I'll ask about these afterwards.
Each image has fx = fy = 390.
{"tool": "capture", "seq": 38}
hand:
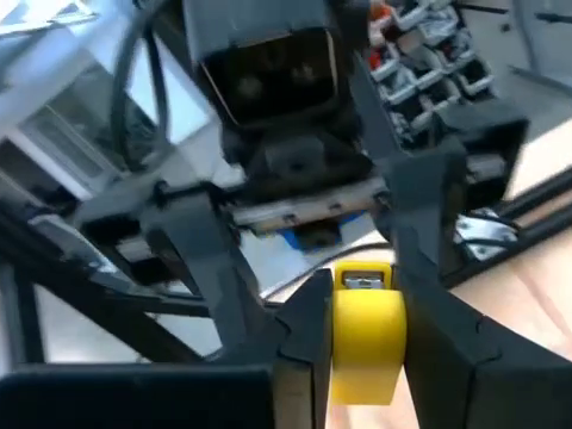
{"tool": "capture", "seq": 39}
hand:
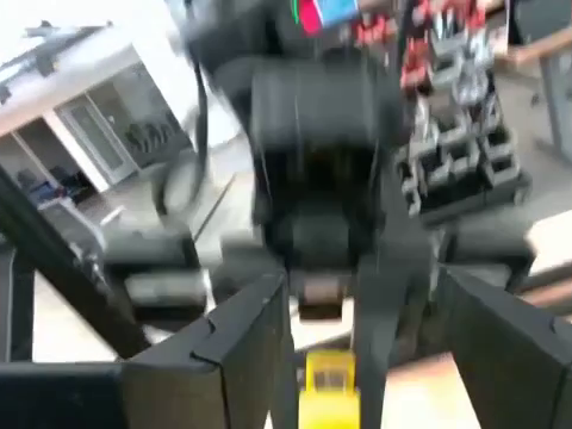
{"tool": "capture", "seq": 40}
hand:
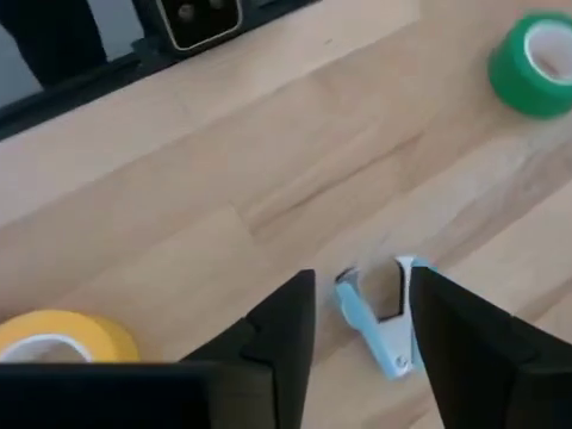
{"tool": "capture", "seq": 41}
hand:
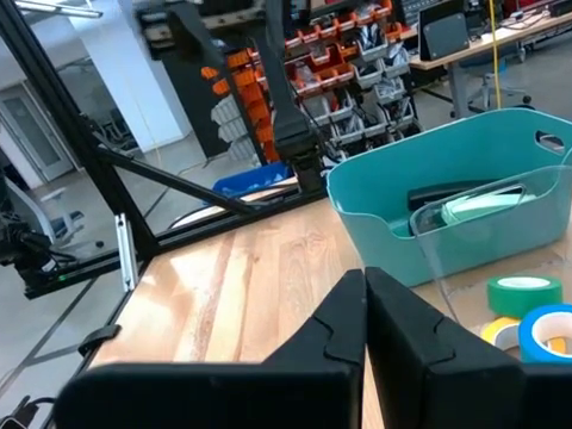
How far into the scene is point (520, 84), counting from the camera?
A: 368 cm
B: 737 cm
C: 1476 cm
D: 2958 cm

A: 368 cm

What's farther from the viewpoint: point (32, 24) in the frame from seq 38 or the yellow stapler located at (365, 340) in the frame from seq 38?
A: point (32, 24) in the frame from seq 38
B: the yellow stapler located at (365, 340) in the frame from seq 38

A: point (32, 24) in the frame from seq 38

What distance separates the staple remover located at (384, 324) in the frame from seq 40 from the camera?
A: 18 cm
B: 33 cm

A: 18 cm

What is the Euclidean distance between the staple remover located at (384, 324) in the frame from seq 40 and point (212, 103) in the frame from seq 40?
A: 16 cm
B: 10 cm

A: 16 cm

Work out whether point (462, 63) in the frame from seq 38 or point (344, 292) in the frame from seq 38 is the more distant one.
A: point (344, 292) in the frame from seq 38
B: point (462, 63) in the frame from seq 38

B: point (462, 63) in the frame from seq 38

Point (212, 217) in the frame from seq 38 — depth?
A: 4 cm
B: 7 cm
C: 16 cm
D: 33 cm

C: 16 cm

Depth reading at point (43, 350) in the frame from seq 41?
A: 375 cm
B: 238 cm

B: 238 cm

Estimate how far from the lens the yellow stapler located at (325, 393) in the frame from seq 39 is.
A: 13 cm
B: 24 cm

A: 13 cm

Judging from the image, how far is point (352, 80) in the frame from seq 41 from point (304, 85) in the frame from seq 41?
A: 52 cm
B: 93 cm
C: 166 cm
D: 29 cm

D: 29 cm

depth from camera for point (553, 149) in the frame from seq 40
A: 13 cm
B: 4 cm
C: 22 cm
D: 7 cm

C: 22 cm

